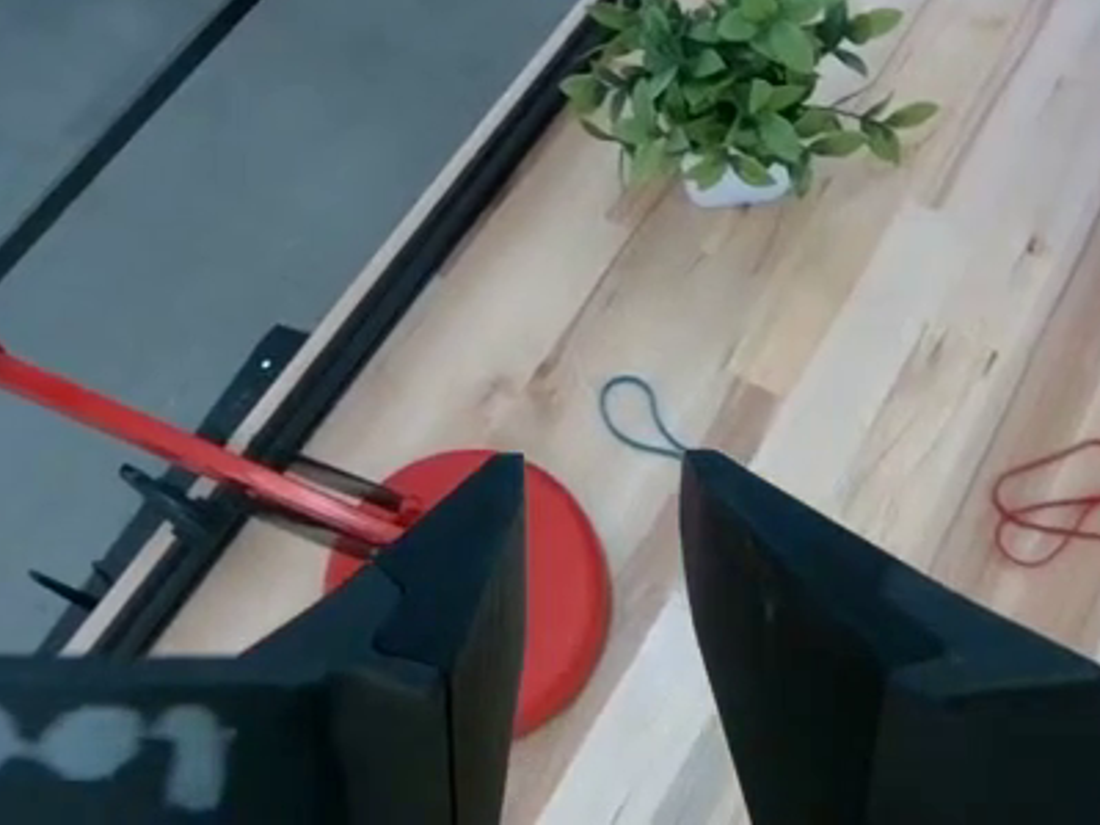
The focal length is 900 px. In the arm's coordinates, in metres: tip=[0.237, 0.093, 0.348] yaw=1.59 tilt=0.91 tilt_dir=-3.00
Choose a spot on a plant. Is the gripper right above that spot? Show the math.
Plant: pixel (693, 92)
Spot straight below the gripper: (679, 779)
Error right in the picture: about 0.037 m
Error up in the picture: about 0.298 m
Picture right, in the arm's axes = (cos(yaw), sin(yaw)) = (cos(1.59), sin(1.59)) = (-0.019, 1.000)
Picture up, in the arm's axes = (-sin(yaw), cos(yaw)) = (-1.000, -0.019)
Move = error right * picture right + error up * picture up = 0.037 * (-0.019, 1.000) + 0.298 * (-1.000, -0.019) = (-0.299, 0.031) m
New position = tip + move = (0.237, 0.093) + (-0.299, 0.031) = (-0.062, 0.124) m
Length of the move = sqrt((-0.299)^2 + 0.031^2) = 0.301 m
Lined up (within 0.02 m)? 0.301 >= 0.02, so no
